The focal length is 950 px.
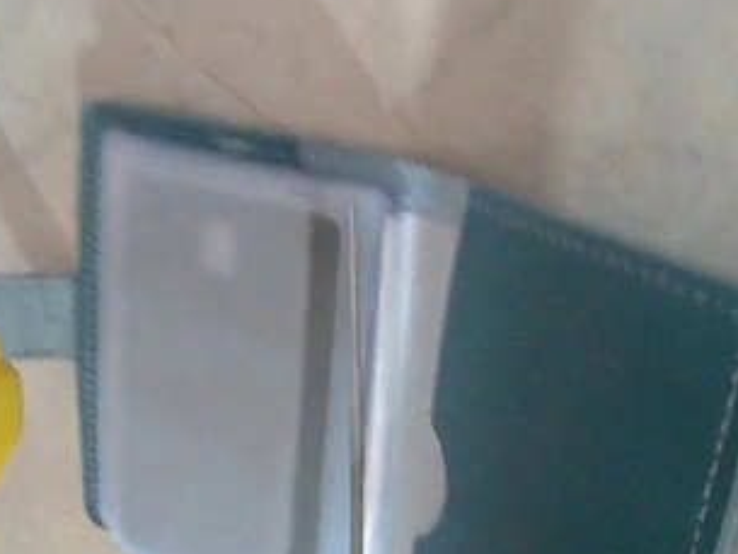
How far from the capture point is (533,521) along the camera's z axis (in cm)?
15.6

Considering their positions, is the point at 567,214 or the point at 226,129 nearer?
the point at 567,214

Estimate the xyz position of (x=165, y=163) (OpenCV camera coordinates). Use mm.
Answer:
(-39, -22, 183)

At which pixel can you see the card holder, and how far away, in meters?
[598, 429], 0.148 meters

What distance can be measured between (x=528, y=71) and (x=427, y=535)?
0.081 m

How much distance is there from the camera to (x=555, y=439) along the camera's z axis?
0.498ft

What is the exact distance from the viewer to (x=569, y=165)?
151mm

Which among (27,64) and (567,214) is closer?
(567,214)

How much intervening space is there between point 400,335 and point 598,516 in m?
0.045

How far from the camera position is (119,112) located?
0.663ft

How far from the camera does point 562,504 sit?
152 mm

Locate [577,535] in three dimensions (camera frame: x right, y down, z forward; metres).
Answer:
(0.033, 0.042, 0.152)

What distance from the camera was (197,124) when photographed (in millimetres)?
191

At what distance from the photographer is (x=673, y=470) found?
0.142 meters

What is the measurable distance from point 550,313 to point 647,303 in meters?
0.015

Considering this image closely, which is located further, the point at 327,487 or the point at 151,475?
the point at 151,475

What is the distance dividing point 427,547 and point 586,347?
0.048 metres

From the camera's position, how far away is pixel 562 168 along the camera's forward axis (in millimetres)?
152
